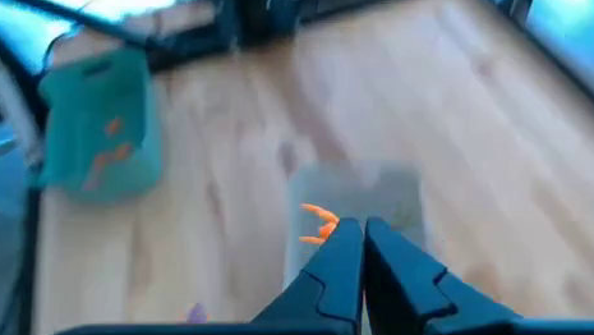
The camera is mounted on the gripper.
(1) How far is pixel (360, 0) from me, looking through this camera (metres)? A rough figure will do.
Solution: 0.71 m.
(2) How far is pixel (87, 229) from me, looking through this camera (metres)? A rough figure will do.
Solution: 0.54 m.
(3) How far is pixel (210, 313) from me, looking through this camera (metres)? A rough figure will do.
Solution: 0.45 m.
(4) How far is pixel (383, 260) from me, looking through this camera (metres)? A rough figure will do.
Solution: 0.08 m.
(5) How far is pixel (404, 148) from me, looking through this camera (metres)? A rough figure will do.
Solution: 0.53 m.
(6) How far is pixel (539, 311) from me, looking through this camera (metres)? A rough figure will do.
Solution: 0.40 m.
